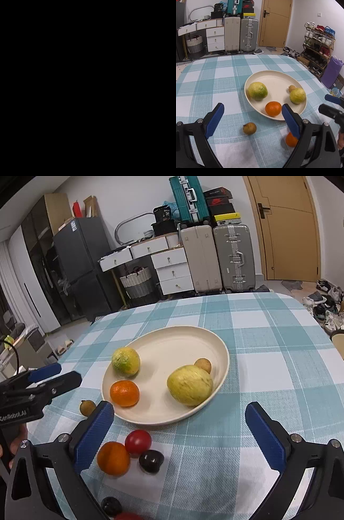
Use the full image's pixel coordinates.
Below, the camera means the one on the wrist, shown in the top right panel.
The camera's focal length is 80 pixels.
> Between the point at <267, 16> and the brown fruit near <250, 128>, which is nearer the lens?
brown fruit near <250, 128>
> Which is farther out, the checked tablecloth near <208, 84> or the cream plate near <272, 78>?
cream plate
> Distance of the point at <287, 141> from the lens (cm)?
17.4
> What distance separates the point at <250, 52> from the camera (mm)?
1992
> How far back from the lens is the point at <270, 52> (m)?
2.448
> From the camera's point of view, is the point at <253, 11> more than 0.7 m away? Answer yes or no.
yes
